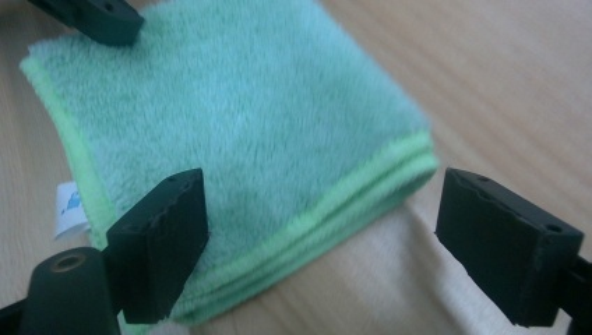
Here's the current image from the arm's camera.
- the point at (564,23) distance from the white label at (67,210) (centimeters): 25.2
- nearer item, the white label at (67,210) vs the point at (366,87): point at (366,87)
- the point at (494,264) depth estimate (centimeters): 6.9
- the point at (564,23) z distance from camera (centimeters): 15.0
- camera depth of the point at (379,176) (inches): 3.7
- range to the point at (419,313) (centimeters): 10.5
